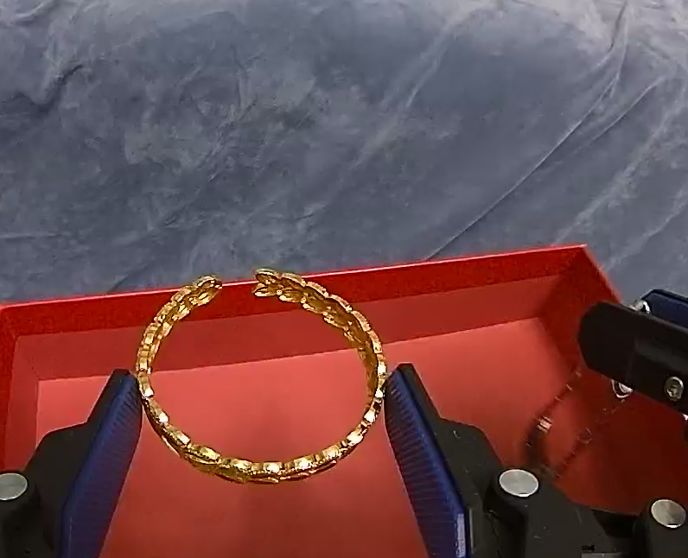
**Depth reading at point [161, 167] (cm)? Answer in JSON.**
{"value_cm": 54.9}

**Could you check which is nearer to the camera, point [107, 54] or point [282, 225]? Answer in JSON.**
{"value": "point [107, 54]"}

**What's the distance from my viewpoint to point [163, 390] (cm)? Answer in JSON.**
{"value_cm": 19.8}

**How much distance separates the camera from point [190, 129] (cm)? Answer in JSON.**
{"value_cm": 53.2}

